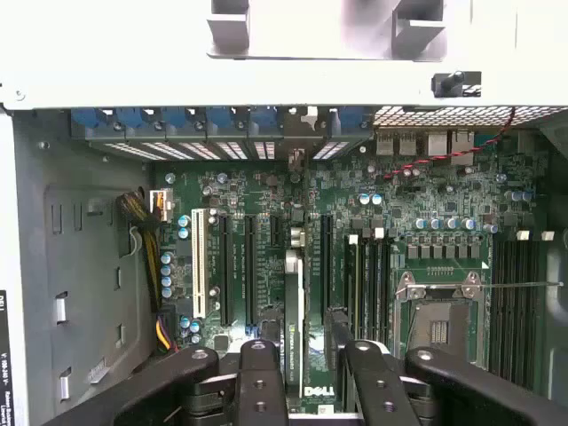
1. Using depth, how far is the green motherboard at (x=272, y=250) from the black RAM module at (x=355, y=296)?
7.5 centimetres.
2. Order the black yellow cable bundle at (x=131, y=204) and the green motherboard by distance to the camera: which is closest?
The black yellow cable bundle.
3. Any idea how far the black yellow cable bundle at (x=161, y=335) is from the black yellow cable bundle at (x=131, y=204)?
10.1 centimetres.
